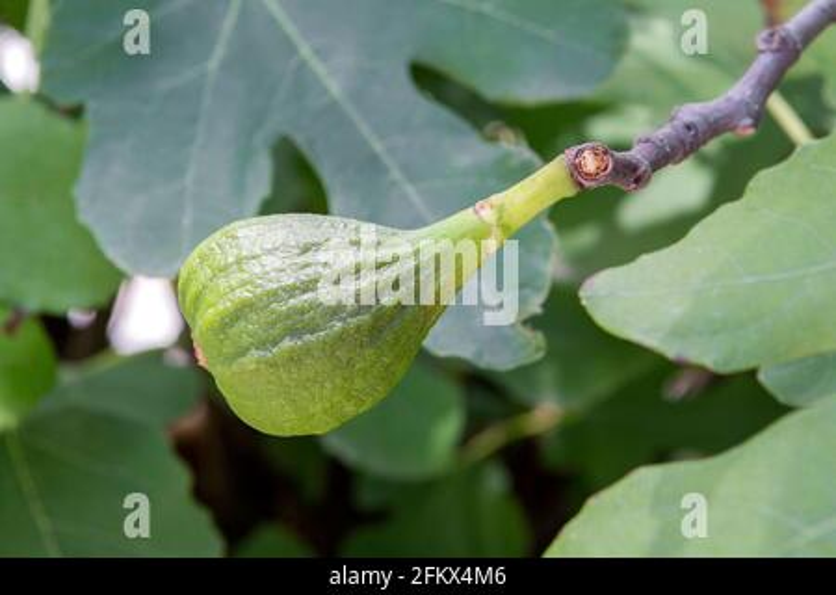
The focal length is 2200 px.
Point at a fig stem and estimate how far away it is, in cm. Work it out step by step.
Position in the image: (508, 207)
Opposite edges: (424, 235), (571, 177)
Size in pixels = sqrt((571 - 424)**2 + (235 - 177)**2) = 158 px
True size ~ 2.8 cm
Depth = focal length * true size / size in pixels = 2200 * 2.8 / 158 = 39.0 cm
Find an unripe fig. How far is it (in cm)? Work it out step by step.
Position in the image: (335, 302)
Opposite edges: (201, 361), (573, 190)
Size in pixels = sqrt((573 - 201)**2 + (361 - 190)**2) = 409 px
True size ~ 7.3 cm
Depth = focal length * true size / size in pixels = 2200 * 7.3 / 409 = 39.3 cm
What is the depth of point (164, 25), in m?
0.529
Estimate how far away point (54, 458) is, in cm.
56.2
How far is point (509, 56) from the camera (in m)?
0.532
